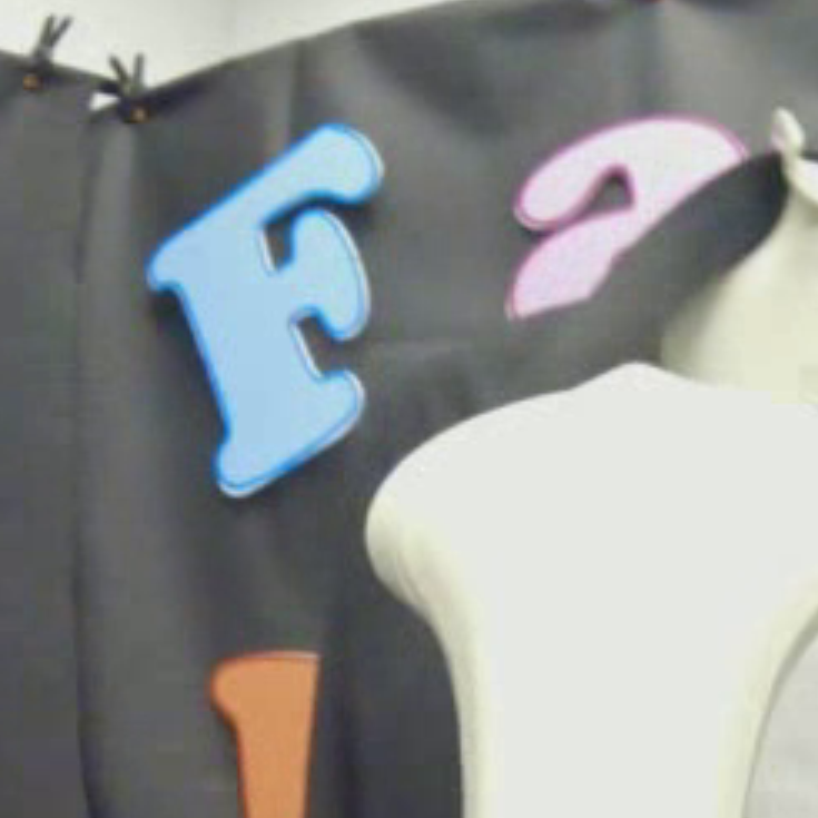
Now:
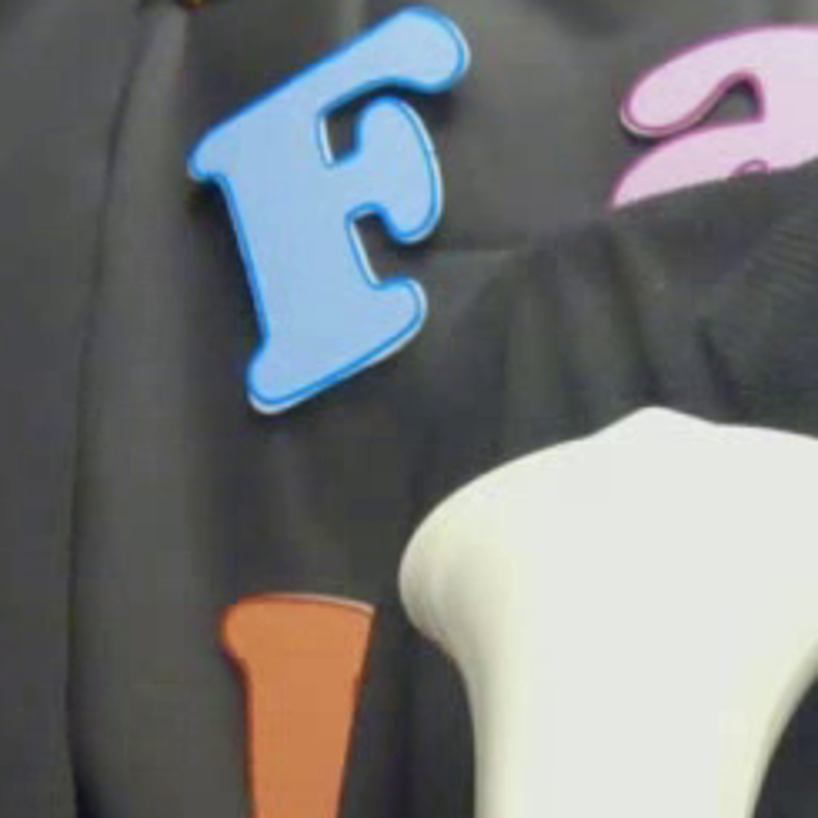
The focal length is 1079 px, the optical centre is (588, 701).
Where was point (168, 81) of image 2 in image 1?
[122, 195]
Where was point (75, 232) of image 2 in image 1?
[53, 339]
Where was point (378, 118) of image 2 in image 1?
[308, 228]
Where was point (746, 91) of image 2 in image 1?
[619, 182]
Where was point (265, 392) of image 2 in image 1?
[232, 478]
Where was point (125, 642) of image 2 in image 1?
[128, 704]
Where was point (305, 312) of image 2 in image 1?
[260, 405]
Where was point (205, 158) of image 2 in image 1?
[161, 269]
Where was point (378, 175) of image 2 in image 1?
[312, 279]
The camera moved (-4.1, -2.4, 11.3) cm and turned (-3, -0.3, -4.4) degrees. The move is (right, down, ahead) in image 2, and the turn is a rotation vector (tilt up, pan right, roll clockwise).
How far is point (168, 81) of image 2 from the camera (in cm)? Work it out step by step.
In image 1: (122, 195)
Lens distortion: too large to triangulate
Estimated depth: about 76.1 cm
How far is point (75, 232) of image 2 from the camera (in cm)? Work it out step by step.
In image 1: (53, 339)
Lens distortion: too large to triangulate
Estimated depth: about 73.1 cm
